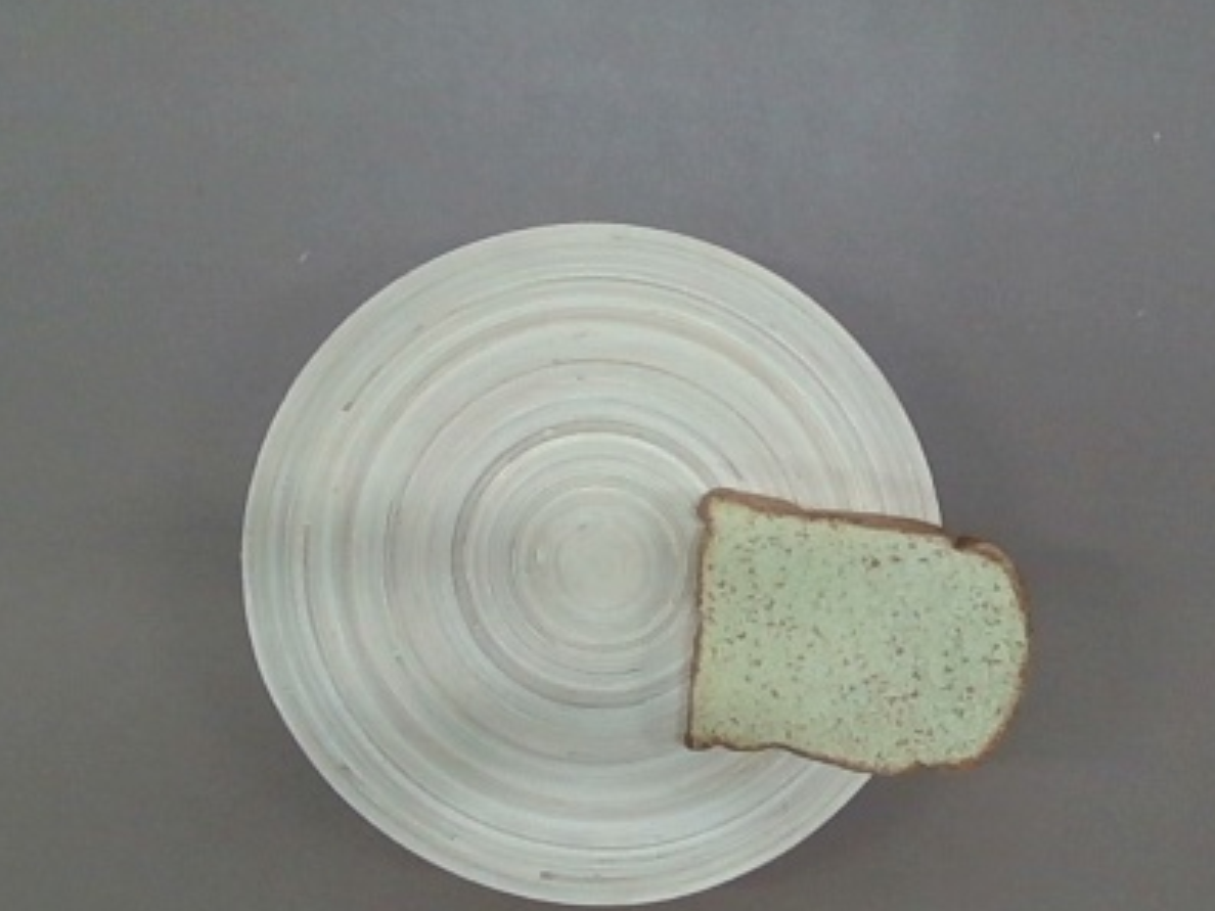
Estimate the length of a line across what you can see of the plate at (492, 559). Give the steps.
Real size ≈ 29.9 cm
Edge pixels: (486, 885), (667, 235)
Size in pixels = √((667 - 486)² + (885 - 235)²) = 675 px
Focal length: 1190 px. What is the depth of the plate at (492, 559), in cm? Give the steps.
Distance = focal length × real size / size in pixels = 1190 × 29.9 / 675 = 52.7 cm
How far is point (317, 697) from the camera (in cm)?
52.3
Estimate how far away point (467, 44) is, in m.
0.493
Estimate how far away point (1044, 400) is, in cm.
53.3
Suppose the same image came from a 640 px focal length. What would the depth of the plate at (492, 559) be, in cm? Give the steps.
Distance = focal length × real size / size in pixels = 640 × 29.9 / 675 = 28.3 cm
